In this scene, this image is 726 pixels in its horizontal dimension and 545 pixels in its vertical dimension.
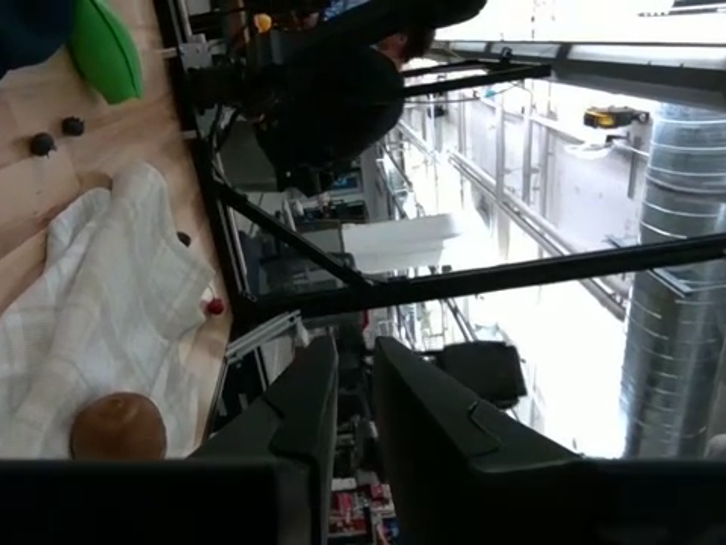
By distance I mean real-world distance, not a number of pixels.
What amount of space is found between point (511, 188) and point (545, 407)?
1834 millimetres

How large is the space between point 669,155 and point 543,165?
1744mm

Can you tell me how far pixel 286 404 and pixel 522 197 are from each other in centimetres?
425.4

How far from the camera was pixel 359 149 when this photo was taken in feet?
2.302

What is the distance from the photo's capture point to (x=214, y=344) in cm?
67.9

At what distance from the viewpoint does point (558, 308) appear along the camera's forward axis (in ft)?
12.607

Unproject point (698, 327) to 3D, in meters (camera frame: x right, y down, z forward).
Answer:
(1.553, 0.259, 2.420)

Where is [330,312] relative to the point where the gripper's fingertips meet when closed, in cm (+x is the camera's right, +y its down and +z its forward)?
(-5.6, 4.7, 71.3)

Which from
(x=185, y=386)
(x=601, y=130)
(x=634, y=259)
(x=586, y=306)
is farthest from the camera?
(x=586, y=306)

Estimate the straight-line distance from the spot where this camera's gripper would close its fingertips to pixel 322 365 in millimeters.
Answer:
23

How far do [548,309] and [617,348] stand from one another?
762 millimetres

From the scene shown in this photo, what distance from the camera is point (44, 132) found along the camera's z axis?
30.4 cm

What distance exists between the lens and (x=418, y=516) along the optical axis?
0.256 ft

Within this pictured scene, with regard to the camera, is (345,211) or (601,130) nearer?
(601,130)

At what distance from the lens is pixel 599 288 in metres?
3.342

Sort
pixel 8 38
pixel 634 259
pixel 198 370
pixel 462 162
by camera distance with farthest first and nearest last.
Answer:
pixel 462 162 > pixel 634 259 > pixel 198 370 > pixel 8 38

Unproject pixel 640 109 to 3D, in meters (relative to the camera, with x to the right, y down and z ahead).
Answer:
(1.421, -0.837, 2.659)

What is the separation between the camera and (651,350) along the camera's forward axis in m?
2.595

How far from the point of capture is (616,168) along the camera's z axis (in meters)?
3.092

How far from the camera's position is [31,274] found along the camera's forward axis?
284mm

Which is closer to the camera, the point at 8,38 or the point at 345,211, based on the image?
the point at 8,38

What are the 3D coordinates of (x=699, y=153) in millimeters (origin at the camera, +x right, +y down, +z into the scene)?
(1320, -468, 2053)

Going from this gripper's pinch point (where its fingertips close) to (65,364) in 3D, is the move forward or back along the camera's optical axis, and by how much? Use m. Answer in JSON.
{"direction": "forward", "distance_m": 0.146}

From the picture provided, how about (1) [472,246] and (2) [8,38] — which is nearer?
(2) [8,38]

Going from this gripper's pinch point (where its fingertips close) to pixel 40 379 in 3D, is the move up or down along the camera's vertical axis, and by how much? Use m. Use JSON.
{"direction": "down", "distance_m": 0.037}

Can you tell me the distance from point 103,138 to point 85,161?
0.158 feet

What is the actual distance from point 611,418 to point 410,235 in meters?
1.983
